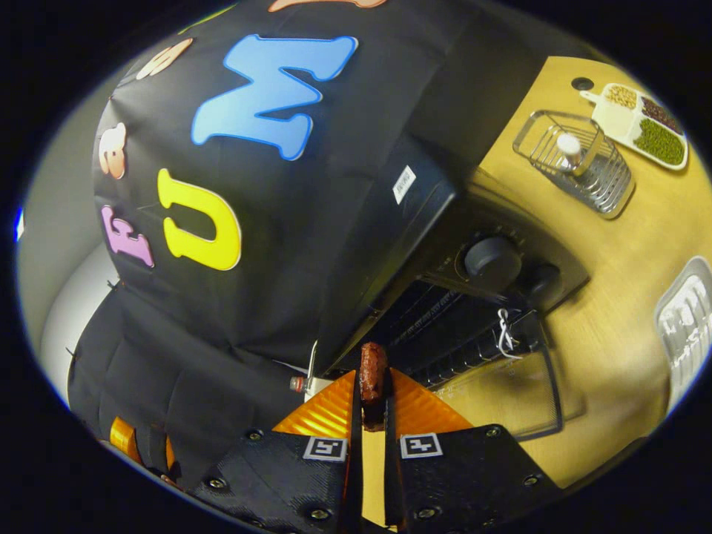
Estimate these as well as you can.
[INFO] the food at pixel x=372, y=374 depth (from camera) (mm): 111
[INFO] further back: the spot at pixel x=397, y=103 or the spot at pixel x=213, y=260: spot at pixel x=213, y=260
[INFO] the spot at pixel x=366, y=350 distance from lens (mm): 126
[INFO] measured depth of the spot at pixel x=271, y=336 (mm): 760
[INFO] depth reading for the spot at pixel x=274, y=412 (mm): 796
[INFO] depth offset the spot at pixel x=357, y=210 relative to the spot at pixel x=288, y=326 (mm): -252
